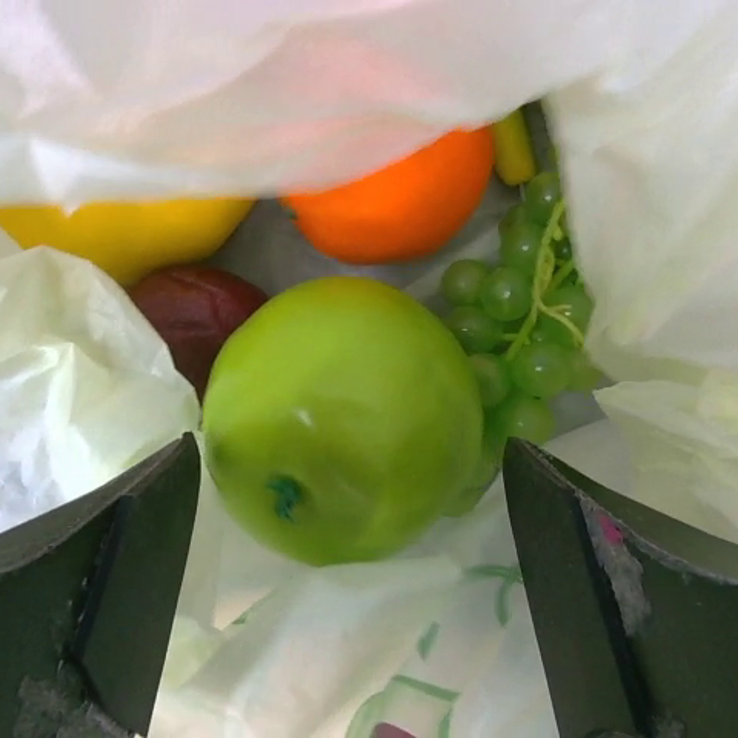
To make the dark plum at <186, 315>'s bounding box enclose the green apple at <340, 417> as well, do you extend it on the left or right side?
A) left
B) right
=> B
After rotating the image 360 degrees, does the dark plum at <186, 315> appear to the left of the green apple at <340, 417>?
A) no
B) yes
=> B
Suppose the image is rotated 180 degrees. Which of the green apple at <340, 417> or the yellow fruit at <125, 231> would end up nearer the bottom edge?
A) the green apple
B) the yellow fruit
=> B
